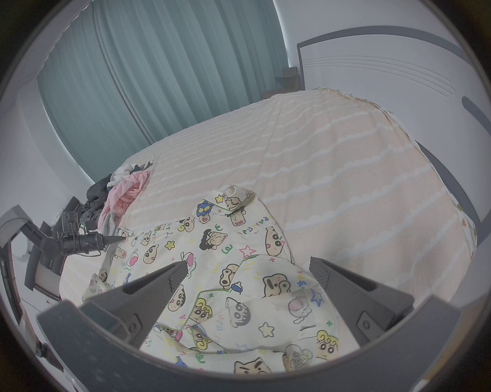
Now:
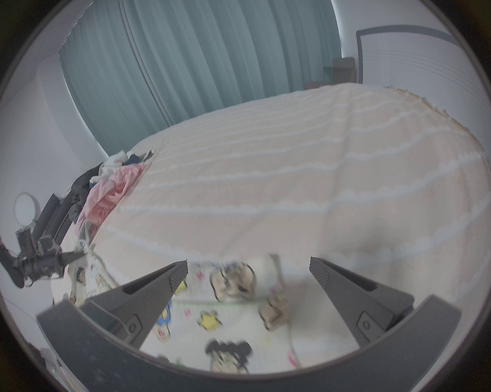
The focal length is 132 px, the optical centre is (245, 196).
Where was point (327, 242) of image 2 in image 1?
[258, 171]
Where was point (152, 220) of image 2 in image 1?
[174, 191]
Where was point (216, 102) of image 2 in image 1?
[190, 119]
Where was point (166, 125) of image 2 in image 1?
[148, 143]
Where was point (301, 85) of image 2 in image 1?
[258, 95]
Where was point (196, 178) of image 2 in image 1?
[196, 167]
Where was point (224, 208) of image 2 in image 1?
[216, 173]
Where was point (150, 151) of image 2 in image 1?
[149, 162]
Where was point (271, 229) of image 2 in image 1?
[237, 173]
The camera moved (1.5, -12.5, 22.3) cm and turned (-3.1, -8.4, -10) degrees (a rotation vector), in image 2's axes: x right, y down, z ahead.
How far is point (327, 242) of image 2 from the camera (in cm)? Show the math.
In image 1: (258, 171)
Lens distortion: too large to triangulate
Depth ≈ 12.4 cm
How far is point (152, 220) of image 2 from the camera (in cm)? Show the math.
In image 1: (174, 191)
Lens distortion: too large to triangulate
Depth ≈ 22.8 cm
